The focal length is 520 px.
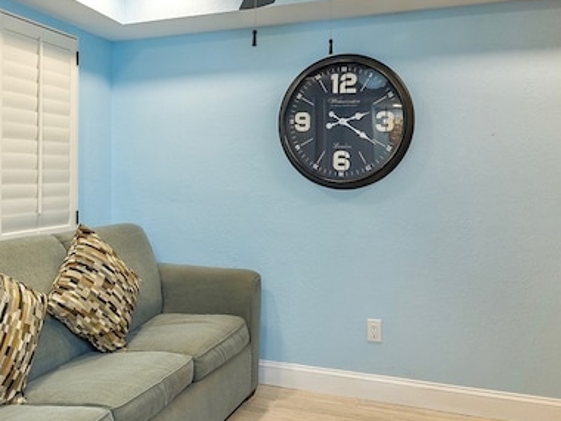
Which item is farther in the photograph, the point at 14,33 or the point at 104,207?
the point at 104,207

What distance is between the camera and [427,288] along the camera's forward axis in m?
3.02

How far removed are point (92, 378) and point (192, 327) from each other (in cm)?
76

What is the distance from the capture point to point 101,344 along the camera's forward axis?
239 cm

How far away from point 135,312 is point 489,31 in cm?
245

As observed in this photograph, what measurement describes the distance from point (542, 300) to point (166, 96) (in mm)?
2561

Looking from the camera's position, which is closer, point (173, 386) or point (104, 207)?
point (173, 386)

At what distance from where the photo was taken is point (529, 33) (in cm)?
282

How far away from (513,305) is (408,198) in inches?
30.7

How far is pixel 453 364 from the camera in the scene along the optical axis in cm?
299

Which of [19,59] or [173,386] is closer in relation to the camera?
[173,386]

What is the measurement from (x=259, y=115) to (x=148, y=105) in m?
0.82

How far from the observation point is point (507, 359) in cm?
291

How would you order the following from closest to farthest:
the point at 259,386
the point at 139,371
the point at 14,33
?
the point at 139,371 < the point at 14,33 < the point at 259,386

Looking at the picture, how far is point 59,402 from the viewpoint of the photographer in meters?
1.83

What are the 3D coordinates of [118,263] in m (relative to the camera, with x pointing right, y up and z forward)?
(-0.83, -0.27, 2.65)

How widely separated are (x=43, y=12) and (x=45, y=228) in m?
1.26

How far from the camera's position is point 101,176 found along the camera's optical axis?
354cm

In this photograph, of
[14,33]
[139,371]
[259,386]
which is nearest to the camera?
[139,371]

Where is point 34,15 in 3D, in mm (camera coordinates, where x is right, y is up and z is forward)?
(-1415, 1121, 2900)

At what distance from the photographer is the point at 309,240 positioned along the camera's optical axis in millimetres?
3216

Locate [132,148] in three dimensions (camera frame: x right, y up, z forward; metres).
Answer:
(-1.04, 0.43, 3.58)

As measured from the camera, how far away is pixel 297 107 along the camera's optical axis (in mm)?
3176
